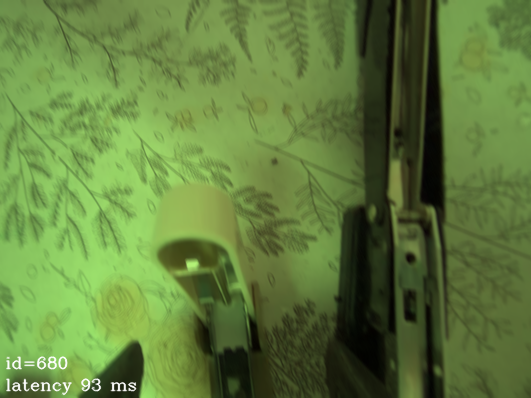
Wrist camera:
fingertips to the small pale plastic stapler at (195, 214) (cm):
left 1, up 6, back 1
